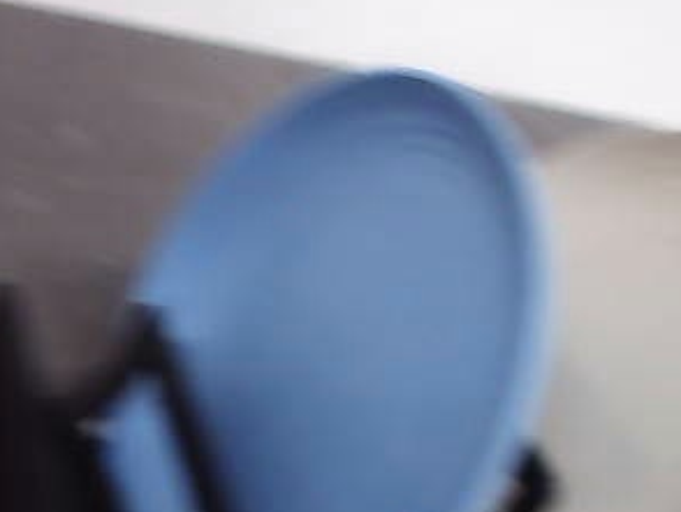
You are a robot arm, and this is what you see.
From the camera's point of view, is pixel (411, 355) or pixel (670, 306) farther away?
pixel (670, 306)

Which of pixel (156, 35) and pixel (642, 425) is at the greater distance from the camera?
pixel (156, 35)

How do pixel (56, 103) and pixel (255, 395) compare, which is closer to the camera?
pixel (255, 395)

